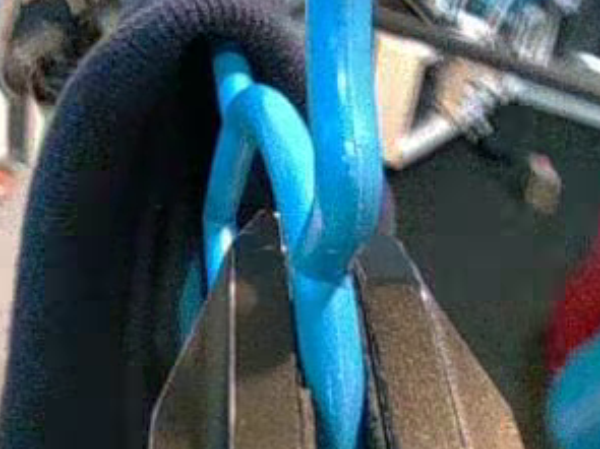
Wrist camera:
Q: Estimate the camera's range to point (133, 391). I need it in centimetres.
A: 13.0 cm.
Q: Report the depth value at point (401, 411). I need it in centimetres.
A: 6.9 cm.
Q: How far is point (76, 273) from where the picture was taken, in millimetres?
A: 121 mm.
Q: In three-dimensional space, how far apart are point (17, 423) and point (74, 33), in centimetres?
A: 25.6 cm.
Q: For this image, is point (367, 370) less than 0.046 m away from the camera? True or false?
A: False.
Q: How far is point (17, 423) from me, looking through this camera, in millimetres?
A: 125 mm.
